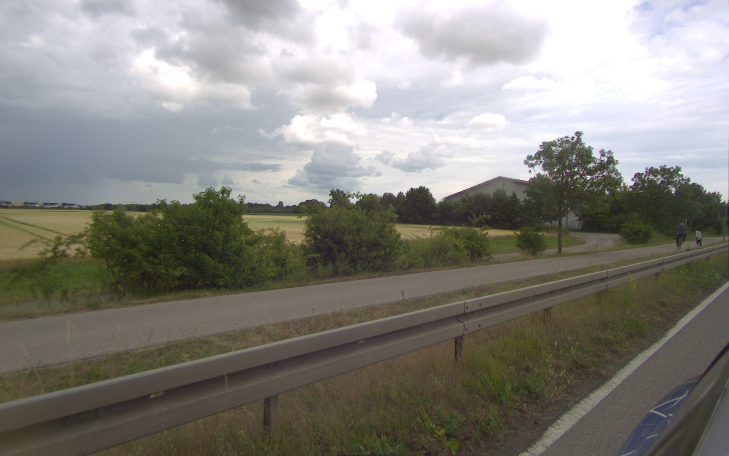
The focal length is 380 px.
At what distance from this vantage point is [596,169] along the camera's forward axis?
2039cm

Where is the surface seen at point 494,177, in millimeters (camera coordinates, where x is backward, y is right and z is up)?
(-76923, 27523, 9003)

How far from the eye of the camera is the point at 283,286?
29.2 feet

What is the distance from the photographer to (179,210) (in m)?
8.73

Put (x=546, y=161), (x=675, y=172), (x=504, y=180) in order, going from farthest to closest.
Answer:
1. (x=504, y=180)
2. (x=675, y=172)
3. (x=546, y=161)

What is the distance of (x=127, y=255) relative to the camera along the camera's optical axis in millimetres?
8141

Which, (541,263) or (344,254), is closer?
(344,254)

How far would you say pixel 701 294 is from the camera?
25.3ft

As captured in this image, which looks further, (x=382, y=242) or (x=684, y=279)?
(x=382, y=242)

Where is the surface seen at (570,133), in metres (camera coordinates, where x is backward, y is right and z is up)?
(-22.04, 12.34, 5.06)

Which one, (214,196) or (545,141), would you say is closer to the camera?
(214,196)

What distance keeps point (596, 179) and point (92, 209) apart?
22844mm

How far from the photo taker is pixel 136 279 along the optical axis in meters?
8.30

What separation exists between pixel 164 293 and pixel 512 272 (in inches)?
380

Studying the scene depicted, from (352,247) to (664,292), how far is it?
720cm

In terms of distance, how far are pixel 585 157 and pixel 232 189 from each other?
18.4m

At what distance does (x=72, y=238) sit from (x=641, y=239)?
3864 centimetres

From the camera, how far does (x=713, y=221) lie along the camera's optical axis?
66553mm

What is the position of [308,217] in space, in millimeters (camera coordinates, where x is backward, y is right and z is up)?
(-11511, -1560, 193)

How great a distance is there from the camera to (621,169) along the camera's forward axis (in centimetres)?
2094

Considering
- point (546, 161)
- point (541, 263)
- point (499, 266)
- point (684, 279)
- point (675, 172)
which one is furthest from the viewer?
point (675, 172)

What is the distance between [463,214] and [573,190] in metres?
48.8

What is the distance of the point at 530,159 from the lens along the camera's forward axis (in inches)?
871
